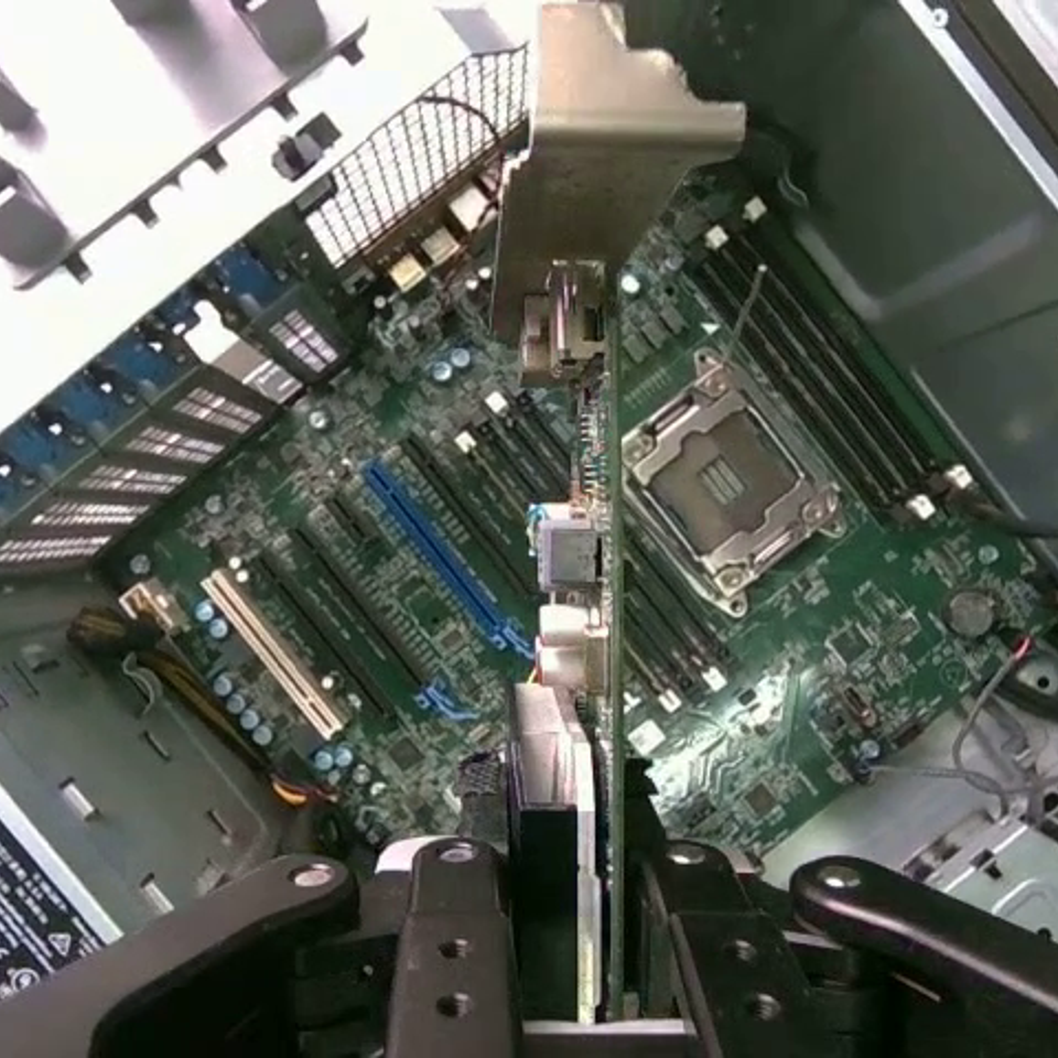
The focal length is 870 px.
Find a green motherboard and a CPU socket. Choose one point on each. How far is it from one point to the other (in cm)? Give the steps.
Green motherboard: pixel (366, 523), depth ≈ 37.7 cm
CPU socket: pixel (730, 486), depth ≈ 37.9 cm
Gap in the image plane ≈ 15.9 cm
Depth gap = 37.9 − 37.7 = 0.2 cm
Total distance = √(gap in the image plane² + depth gap²) = √(15.9² + 0.2²) = 15.9 cm
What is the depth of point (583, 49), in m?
0.096
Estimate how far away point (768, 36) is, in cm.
30.4
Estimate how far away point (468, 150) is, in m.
0.325
